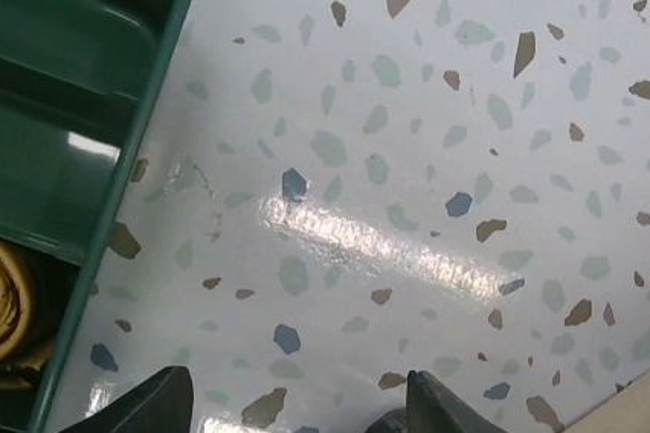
> Please estimate how far the green tray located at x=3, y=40 lies ahead of the gripper tips along its pointing axis. A rough figure will do. Answer in a sentence.
That'd be 172 millimetres.
> In the photo, does the green tray appear to the left of the hand? Write 1 for yes and 0 for no.
1
